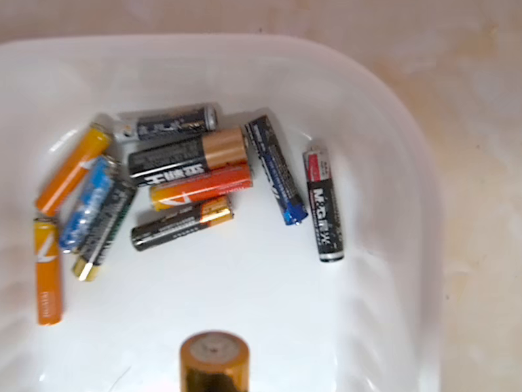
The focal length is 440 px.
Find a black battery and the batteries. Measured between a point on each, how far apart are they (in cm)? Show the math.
Black battery: pixel (324, 215), depth: about 18.2 cm
Batteries: pixel (175, 179), depth: about 18.6 cm
Offset in the image plane: about 6.3 cm
Depth offset = 18.6 - 18.2 = 0.4 cm
Total distance = sqrt(offset in the image plane^2 + depth offset^2) = sqrt(6.3^2 + 0.4^2) = 6.3 cm
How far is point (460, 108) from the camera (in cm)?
17.9
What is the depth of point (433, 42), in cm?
17.8
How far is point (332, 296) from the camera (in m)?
0.188
